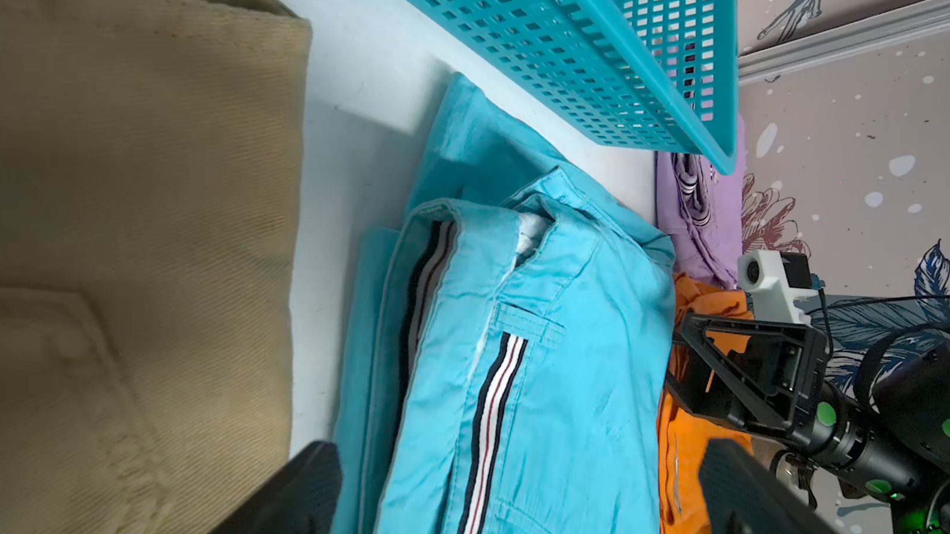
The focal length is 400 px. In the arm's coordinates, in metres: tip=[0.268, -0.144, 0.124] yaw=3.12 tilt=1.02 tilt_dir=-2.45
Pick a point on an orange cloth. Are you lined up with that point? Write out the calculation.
Orange cloth: pixel (685, 433)
Going straight down, the gripper lands at: (318, 382)
Gap right in the picture: about 0.314 m
Gap up in the picture: about -0.092 m
Picture right, in the arm's axes = (cos(yaw), sin(yaw)) = (cos(3.12), sin(3.12)) = (-1.000, 0.022)
Picture up, in the arm's axes = (-sin(yaw), cos(yaw)) = (-0.022, -1.000)
Move = gap right * picture right + gap up * picture up = 0.314 * (-1.000, 0.022) + (-0.092) * (-0.022, -1.000) = (-0.312, 0.099) m
Target = tip + move = (0.268, -0.144) + (-0.312, 0.099) = (-0.044, -0.045) m
Length of the move = sqrt((-0.312)^2 + 0.099^2) = 0.327 m
Lined up (within 0.02 m)? 0.327 >= 0.02, so no
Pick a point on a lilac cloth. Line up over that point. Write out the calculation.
Lilac cloth: pixel (697, 195)
Going straight down, the gripper lands at: (318, 382)
Gap right in the picture: about 0.406 m
Gap up in the picture: about 0.133 m
Picture right, in the arm's axes = (cos(yaw), sin(yaw)) = (cos(3.12), sin(3.12)) = (-1.000, 0.022)
Picture up, in the arm's axes = (-sin(yaw), cos(yaw)) = (-0.022, -1.000)
Move = gap right * picture right + gap up * picture up = 0.406 * (-1.000, 0.022) + 0.133 * (-0.022, -1.000) = (-0.409, -0.124) m
Target = tip + move = (0.268, -0.144) + (-0.409, -0.124) = (-0.141, -0.268) m
Length of the move = sqrt((-0.409)^2 + (-0.124)^2) = 0.427 m
Already lined up (within 0.02 m)? 0.427 >= 0.02, so no
